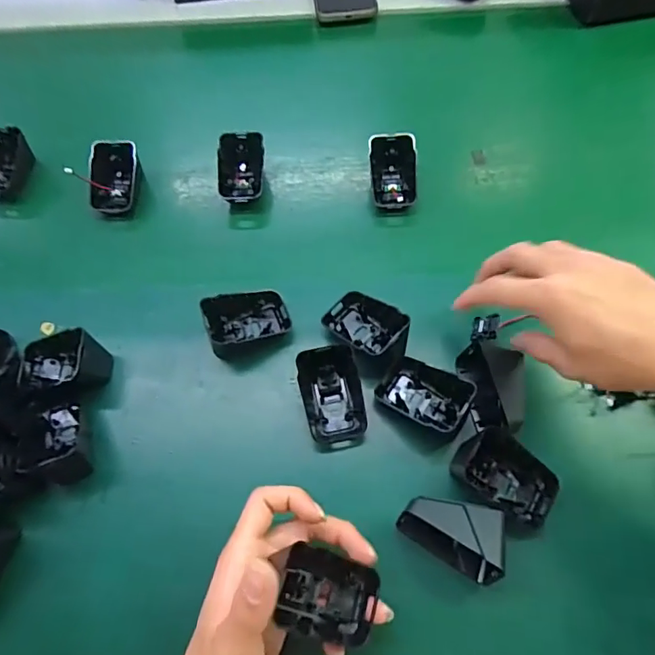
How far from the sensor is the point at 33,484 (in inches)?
14.25

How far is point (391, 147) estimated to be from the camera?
18.77 inches

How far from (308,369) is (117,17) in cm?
59.8

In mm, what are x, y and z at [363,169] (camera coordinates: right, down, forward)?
(36, -160, 505)

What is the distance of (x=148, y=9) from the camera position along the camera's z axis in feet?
2.159

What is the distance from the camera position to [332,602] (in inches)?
12.04

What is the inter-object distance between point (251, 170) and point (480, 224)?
664mm

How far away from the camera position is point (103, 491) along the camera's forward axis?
394mm

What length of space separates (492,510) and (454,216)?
2.589 ft

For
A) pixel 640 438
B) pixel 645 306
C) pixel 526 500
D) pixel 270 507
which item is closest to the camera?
pixel 645 306

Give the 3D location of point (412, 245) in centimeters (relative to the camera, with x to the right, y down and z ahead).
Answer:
(18.2, -17.6, 106.3)

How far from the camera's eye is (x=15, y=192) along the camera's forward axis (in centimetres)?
49.8

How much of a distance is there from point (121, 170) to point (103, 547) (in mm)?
343

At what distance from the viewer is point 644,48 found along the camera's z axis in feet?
2.484

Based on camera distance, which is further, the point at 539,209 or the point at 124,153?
the point at 539,209

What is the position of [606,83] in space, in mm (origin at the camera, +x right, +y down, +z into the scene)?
(451, -394, 808)

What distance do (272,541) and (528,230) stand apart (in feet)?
2.870

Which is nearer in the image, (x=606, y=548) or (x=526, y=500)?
(x=526, y=500)

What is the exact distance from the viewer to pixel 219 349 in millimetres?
410

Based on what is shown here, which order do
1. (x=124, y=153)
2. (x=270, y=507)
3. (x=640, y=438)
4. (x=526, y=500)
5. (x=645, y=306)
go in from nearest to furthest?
(x=645, y=306) < (x=270, y=507) < (x=526, y=500) < (x=640, y=438) < (x=124, y=153)

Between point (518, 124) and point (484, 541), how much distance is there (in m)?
0.812

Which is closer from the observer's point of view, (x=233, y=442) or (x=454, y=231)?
(x=233, y=442)

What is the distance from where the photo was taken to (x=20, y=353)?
41.4cm
